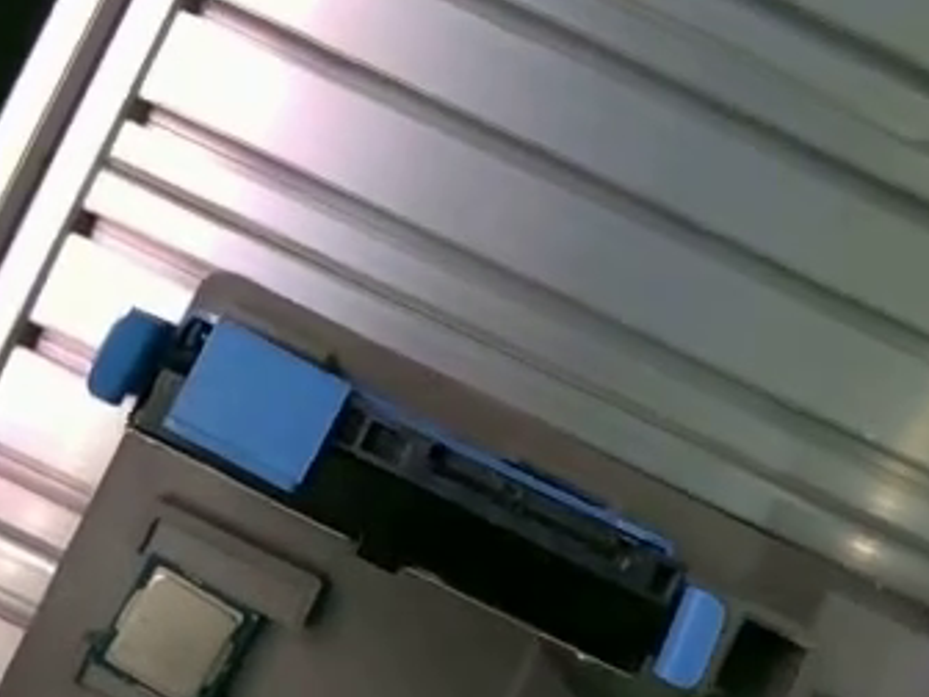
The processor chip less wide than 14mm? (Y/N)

N

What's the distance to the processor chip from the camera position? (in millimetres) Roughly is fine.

325

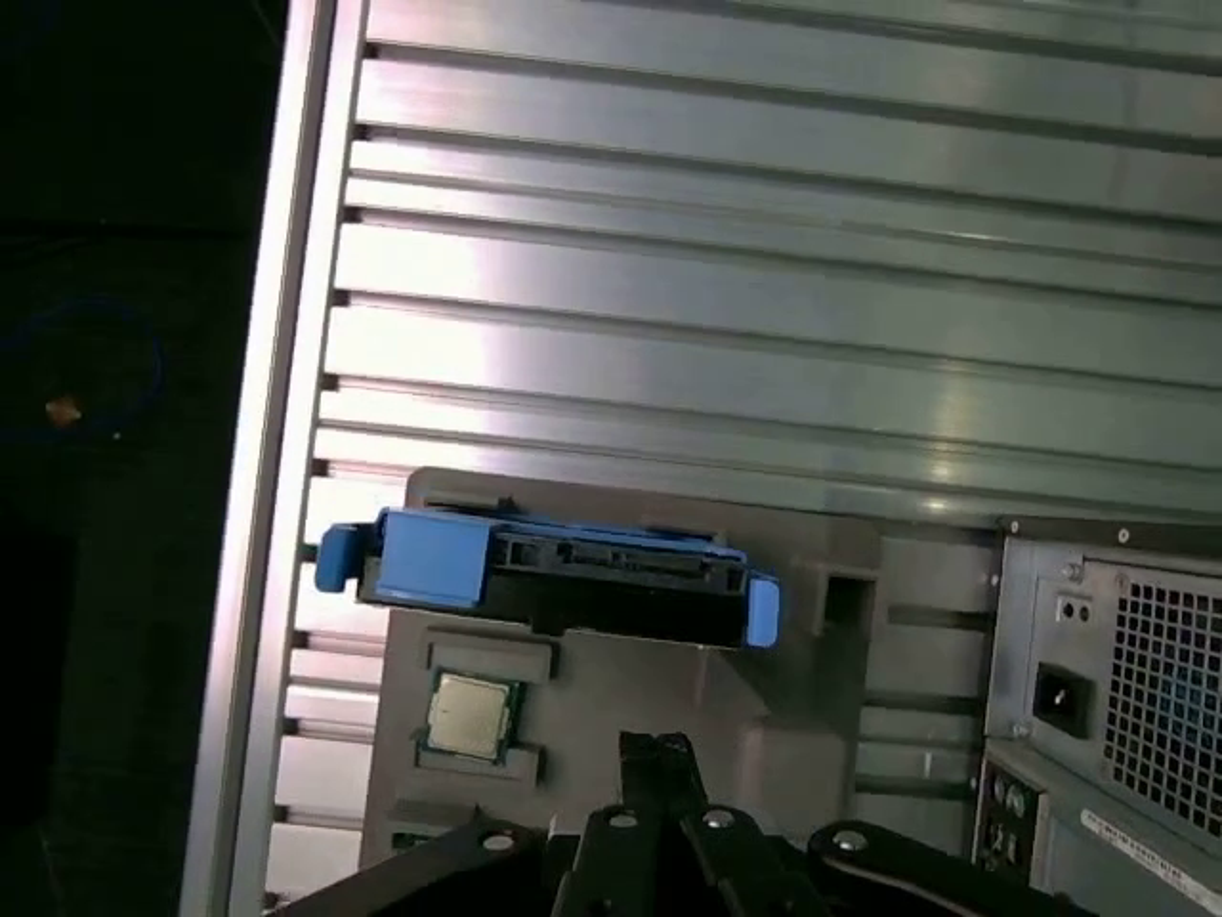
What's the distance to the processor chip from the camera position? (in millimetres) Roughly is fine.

328

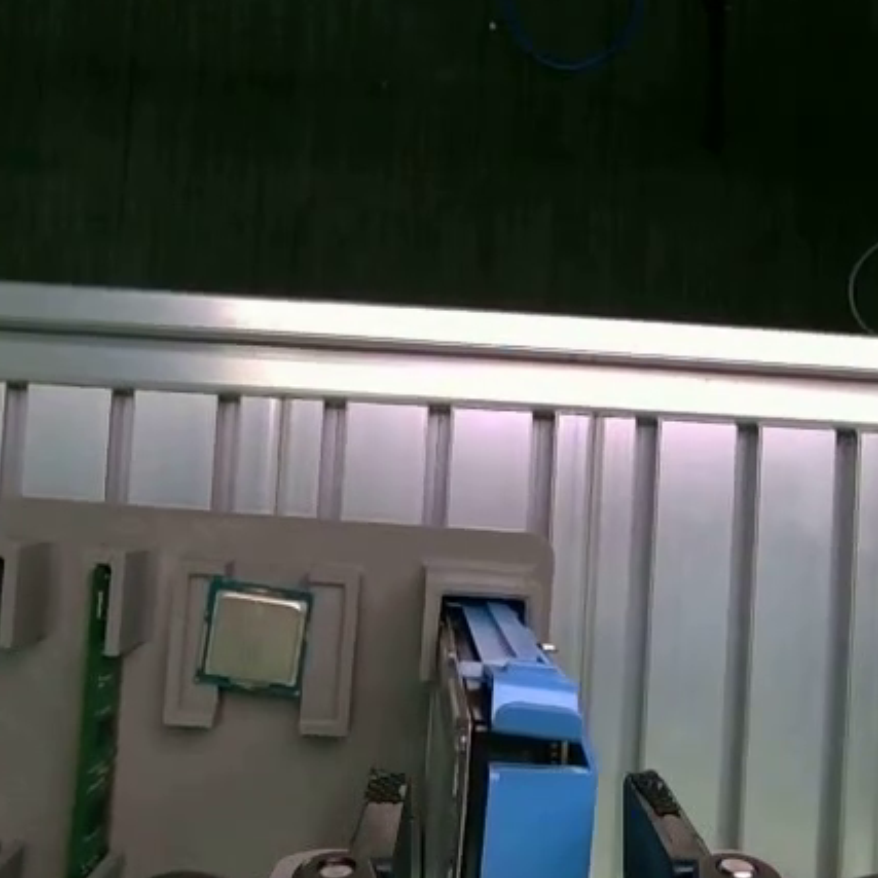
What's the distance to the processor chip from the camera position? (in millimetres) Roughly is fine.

286

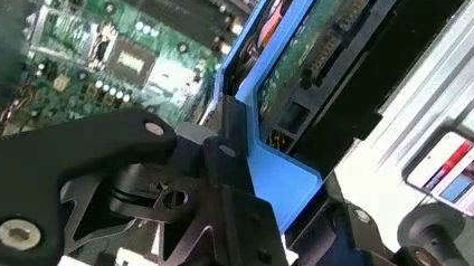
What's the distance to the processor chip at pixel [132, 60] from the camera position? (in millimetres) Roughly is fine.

429

